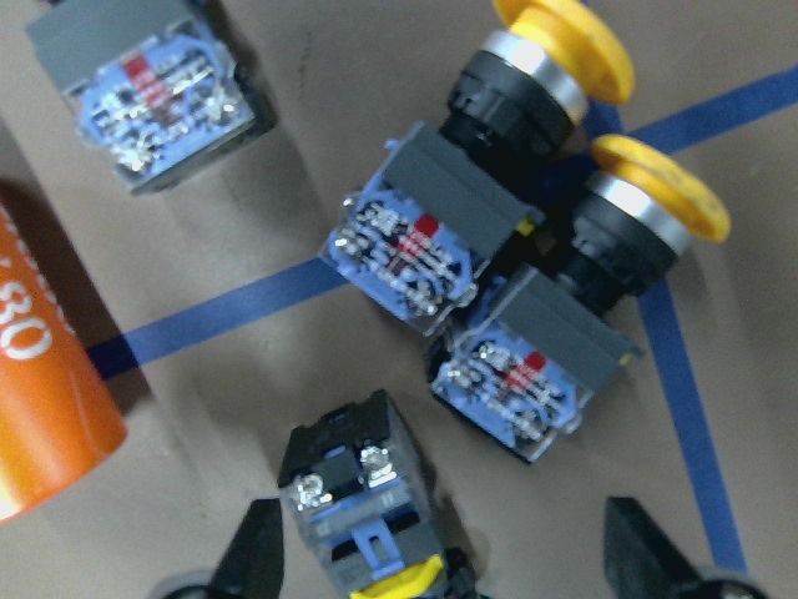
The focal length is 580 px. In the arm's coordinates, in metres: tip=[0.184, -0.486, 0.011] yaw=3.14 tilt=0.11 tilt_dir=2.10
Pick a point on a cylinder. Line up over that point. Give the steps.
Cylinder: at (62, 424)
Spot straight below the gripper: (440, 483)
Gap right in the image ≈ -0.088 m
Gap up in the image ≈ 0.038 m
Image right, in the arm's axes = (cos(yaw), sin(yaw)) = (cos(3.14), sin(3.14)) = (-1.000, 0.002)
Image up, in the arm's axes = (-sin(yaw), cos(yaw)) = (-0.002, -1.000)
Move = gap right × image right + gap up × image up = -0.088 × (-1.000, 0.002) + 0.038 × (-0.002, -1.000) = (0.088, -0.038) m
New position = tip + move = (0.184, -0.486) + (0.088, -0.038) = (0.272, -0.524) m
Distance to move = √(0.088² + (-0.038)²) = 0.096 m
Lined up already (within 0.02 m)? 0.096 ≥ 0.02, so no
